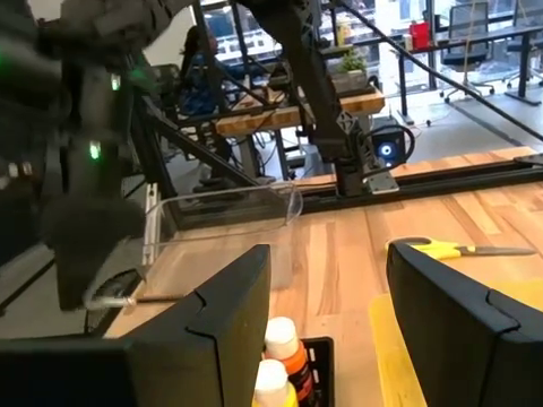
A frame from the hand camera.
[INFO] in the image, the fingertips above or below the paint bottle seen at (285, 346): above
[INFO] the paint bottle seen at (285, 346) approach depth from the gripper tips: 14 centimetres
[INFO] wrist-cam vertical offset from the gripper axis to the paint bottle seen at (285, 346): down by 16 centimetres
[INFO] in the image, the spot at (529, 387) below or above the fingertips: below
